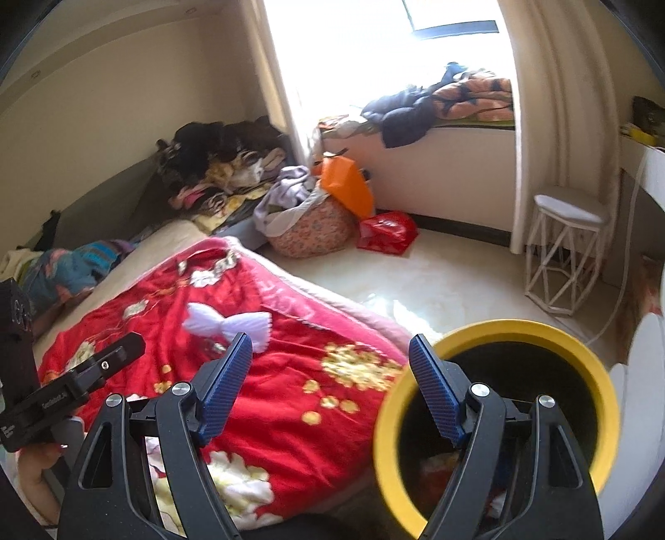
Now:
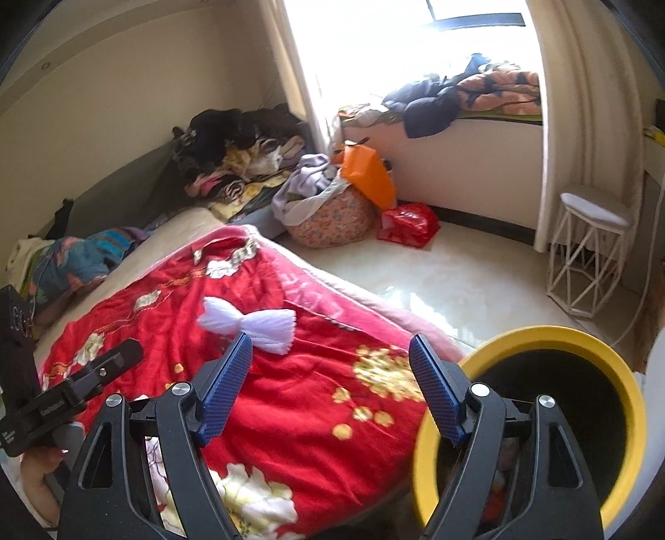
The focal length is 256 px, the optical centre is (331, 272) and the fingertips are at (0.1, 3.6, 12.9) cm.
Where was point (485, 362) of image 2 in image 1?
[444, 352]
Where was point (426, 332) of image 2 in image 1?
[391, 330]
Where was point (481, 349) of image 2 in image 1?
[441, 341]
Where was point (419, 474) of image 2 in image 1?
[381, 456]
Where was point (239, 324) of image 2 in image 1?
[220, 327]
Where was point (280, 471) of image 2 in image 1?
[257, 455]
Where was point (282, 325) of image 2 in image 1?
[258, 327]
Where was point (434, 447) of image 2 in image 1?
[394, 430]
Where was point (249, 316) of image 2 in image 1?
[230, 319]
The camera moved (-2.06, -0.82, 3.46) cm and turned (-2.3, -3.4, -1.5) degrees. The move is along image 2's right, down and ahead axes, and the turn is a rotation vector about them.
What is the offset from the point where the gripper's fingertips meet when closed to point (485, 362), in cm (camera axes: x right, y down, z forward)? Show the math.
Same point in image 1: (444, 352)
Lens distortion: too large to triangulate
Estimated depth ≈ 21.5 cm
Right of the camera ≈ 15.7 cm
Down from the camera ≈ 9.1 cm
Offset = (right, down, depth) - fingertips = (15.7, 9.1, 21.5) - (0.1, 3.6, 12.9) = (15.6, 5.5, 8.6) cm
Would closing now pinch that exact spot? no
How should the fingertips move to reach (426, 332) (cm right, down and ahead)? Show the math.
Same point in image 1: (391, 330)
Lens distortion: too large to triangulate
Estimated depth ≈ 30.4 cm
Right of the camera ≈ 12.1 cm
Down from the camera ≈ 7.6 cm
Offset = (right, down, depth) - fingertips = (12.1, 7.6, 30.4) - (0.1, 3.6, 12.9) = (12.0, 4.0, 17.5) cm
Would closing now pinch that exact spot? no
